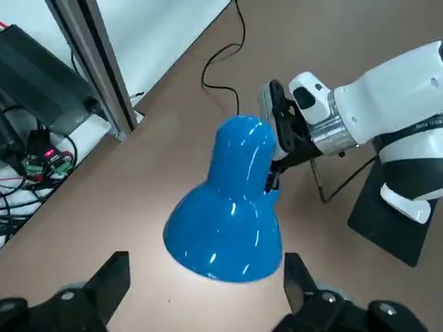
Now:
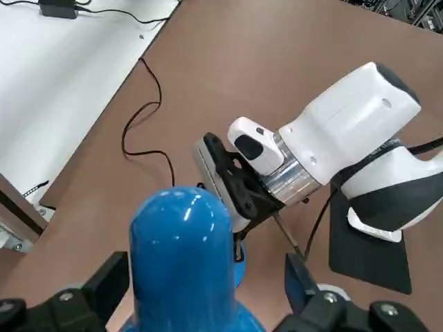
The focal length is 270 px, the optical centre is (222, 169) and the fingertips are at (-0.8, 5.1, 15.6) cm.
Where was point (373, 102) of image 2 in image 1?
[423, 80]
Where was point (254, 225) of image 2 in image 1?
[292, 164]
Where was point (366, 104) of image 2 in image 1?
[416, 80]
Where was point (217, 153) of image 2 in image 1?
[276, 98]
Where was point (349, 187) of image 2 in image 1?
[386, 152]
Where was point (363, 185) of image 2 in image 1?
[400, 152]
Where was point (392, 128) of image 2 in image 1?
[434, 106]
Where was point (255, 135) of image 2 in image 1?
[312, 89]
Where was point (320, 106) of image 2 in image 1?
[372, 76]
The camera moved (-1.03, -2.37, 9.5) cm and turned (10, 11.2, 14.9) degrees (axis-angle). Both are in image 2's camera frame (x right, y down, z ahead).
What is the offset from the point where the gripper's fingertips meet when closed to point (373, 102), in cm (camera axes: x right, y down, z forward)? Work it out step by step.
Same point in image 1: (423, 80)
Lens distortion: small
Without the rotation = (423, 80) rotated by (-10, -11.2, -14.9) degrees = (325, 101)
Parallax in x = 325 - 373 = -48 px
Pixels from centre = 325 - 222 = 103 px
Depth = (focal length × move right - pixels from centre × move ahead) / parallax = (270 × (-1.03) - 103 × 9.5) / (-48) = (-278.1 - 978.5) / (-48) = -1256.6 / (-48) = 26.2 cm
Right of the camera ≈ 14.8 cm
Down from the camera ≈ -6.6 cm
Offset = (right, down, depth) - fingertips = (14.8, -6.6, 26.2) - (-0.8, 5.1, 15.6) = (15.6, -11.7, 10.6) cm
Would closing now pinch that exact spot? no
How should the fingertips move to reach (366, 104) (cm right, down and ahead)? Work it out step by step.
Same point in image 1: (416, 80)
Lens distortion: small
Without the rotation = (416, 80) rotated by (-10, -11.2, -14.9) degrees = (320, 102)
Parallax in x = 320 - 366 = -46 px
Pixels from centre = 320 - 222 = 98 px
Depth = (focal length × move right - pixels from centre × move ahead) / parallax = (270 × (-1.03) - 98 × 9.5) / (-46) = (-278.1 - 931) / (-46) = -1209.1 / (-46) = 26.3 cm
Right of the camera ≈ 14.2 cm
Down from the camera ≈ -6.5 cm
Offset = (right, down, depth) - fingertips = (14.2, -6.5, 26.3) - (-0.8, 5.1, 15.6) = (15.0, -11.6, 10.7) cm
Would closing now pinch that exact spot? no
